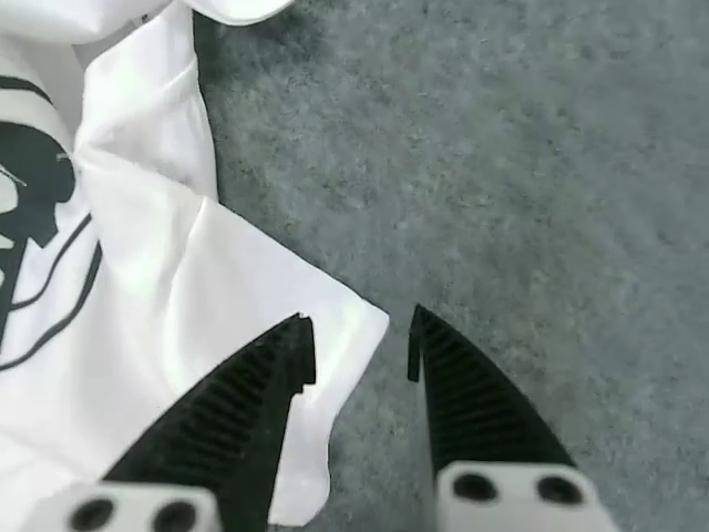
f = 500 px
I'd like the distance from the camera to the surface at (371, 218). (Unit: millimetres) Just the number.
235
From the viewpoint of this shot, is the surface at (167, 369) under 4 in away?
No
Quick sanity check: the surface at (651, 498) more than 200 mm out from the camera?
Yes
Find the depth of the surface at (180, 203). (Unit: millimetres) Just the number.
198
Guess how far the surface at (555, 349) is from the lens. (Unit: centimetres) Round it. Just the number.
27
